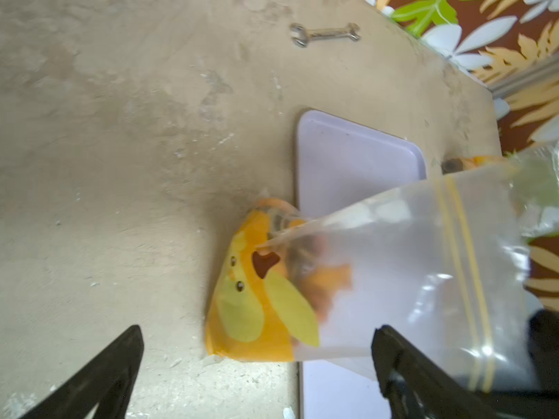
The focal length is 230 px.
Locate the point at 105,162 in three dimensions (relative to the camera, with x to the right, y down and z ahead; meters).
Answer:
(-0.151, -0.038, 0.191)

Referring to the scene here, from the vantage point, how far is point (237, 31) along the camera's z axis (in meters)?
0.281

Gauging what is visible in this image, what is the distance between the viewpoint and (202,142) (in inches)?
9.39

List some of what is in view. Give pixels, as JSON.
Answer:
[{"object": "bag", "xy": [379, 276]}]

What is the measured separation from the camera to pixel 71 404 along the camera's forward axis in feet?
0.185

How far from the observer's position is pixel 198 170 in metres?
0.233

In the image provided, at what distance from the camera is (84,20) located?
196mm

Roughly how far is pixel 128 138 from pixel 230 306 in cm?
16.6

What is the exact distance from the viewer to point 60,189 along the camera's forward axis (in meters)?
0.172

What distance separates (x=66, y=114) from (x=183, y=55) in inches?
4.91

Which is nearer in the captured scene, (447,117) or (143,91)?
(143,91)

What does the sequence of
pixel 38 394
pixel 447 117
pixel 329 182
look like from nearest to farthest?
pixel 38 394
pixel 329 182
pixel 447 117

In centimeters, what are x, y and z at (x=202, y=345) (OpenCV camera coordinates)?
(-7.2, 11.8, 21.3)

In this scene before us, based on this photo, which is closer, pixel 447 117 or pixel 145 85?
pixel 145 85

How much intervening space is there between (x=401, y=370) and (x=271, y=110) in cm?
27.0

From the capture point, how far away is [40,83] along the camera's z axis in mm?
173

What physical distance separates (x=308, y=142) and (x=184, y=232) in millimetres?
188

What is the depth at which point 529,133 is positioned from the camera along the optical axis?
2.212 ft
